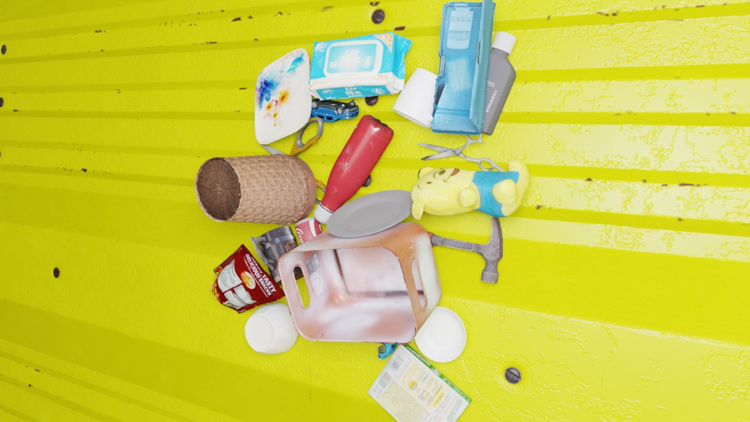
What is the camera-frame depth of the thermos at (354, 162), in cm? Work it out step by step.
Edges: (380, 121), (321, 223)
Real size across the line of sight ≈ 23.6 cm
Size in the image = √((380 - 321)² + (223 - 121)²) = 118 px
Focal length ≈ 540 px
Distance from the camera = focal length · real size / size in the image = 540 · 23.6 / 118 = 108.0 cm
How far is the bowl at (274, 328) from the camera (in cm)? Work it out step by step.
Edges: (244, 334), (298, 334)
Real size across the line of sight ≈ 11.8 cm
Size in the image = 298 - 244 = 54 px
Distance from the camera = focal length · real size / size in the image = 540 · 11.8 / 54 = 118.0 cm
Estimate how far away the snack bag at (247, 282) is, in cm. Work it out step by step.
Edges: (238, 247), (281, 298)
Real size across the line of sight ≈ 14.4 cm
Size in the image = √((281 - 238)² + (298 - 247)²) = 67 px
Distance from the camera = focal length · real size / size in the image = 540 · 14.4 / 67 = 116.1 cm
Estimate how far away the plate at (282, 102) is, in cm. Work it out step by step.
Edges: (282, 56), (282, 138)
Real size across the line of sight ≈ 17.8 cm
Size in the image = 138 - 56 = 82 px
Distance from the camera = focal length · real size / size in the image = 540 · 17.8 / 82 = 117.2 cm
